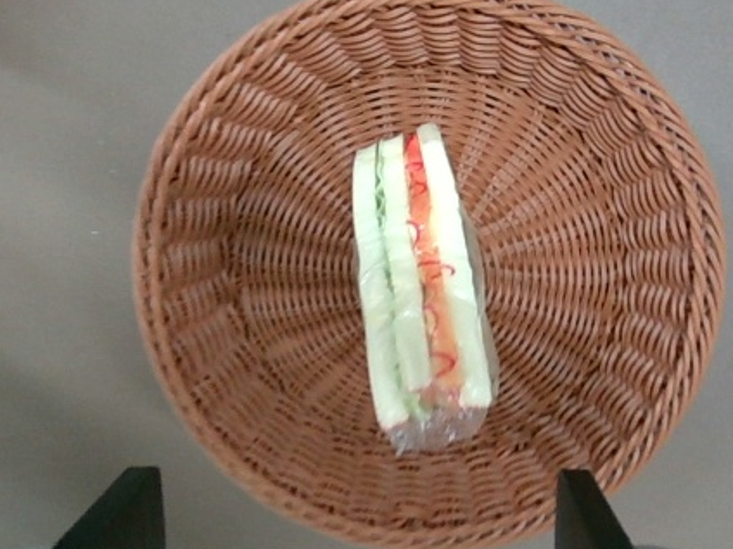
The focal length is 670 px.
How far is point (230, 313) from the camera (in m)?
0.380
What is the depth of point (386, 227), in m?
0.307
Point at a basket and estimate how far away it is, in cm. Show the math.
Location: (588, 194)
Edges: (179, 409), (678, 113)
Size in the image = sqrt((678 - 179)**2 + (409 - 113)**2) = 580 px
True size ~ 28.7 cm
Depth = focal length * true size / size in the image = 670 * 28.7 / 580 = 33.2 cm
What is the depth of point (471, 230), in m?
0.317
